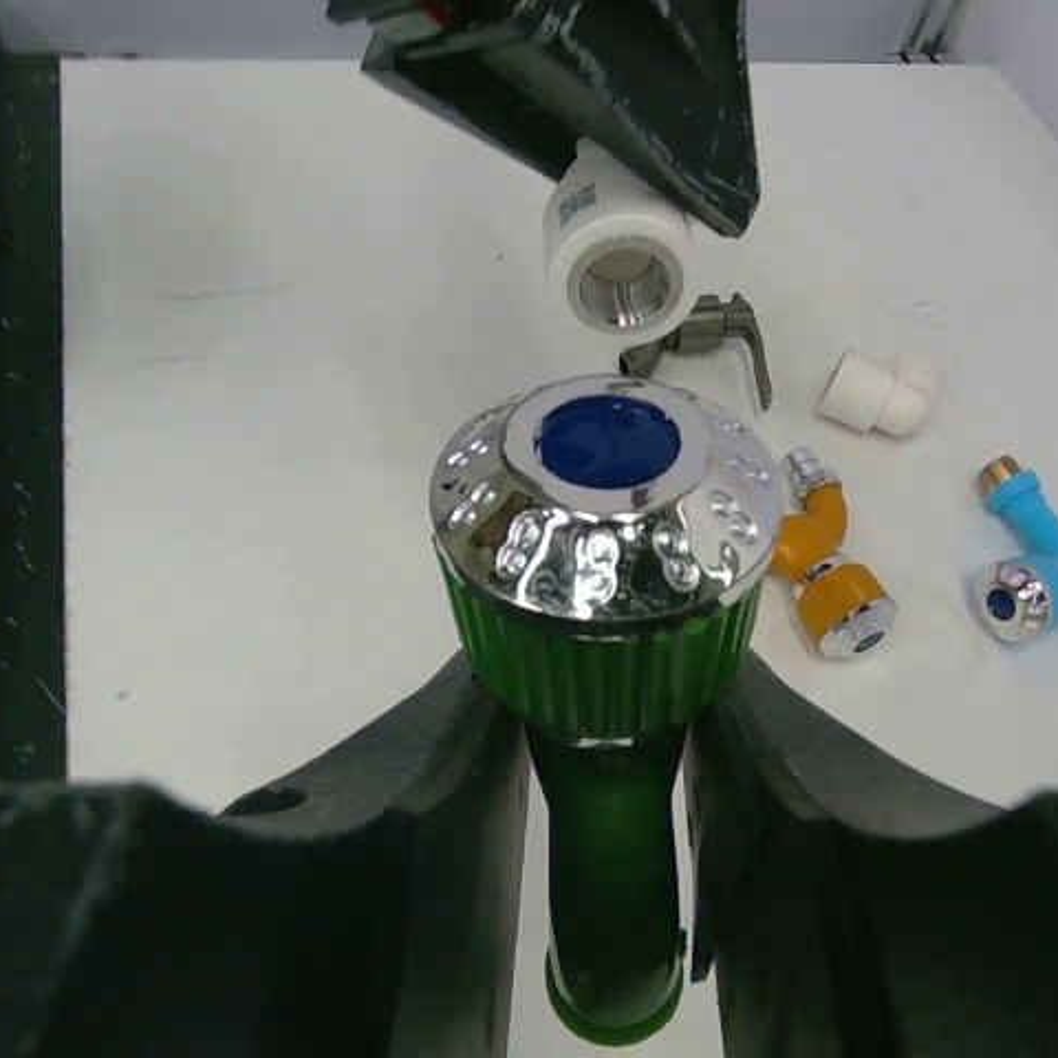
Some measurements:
Query: Quick check: width of the white elbow fitting at <620, 252> (cm)?
Result: 4.1
Query: Which one is deeper in the image, the orange faucet at <845, 605> or the white elbow fitting at <620, 252>?
Result: orange faucet
Query: I'm wondering how far the blue plastic faucet at <1032, 594> is from the orange faucet at <845, 605>. [cm]
Result: 9.3
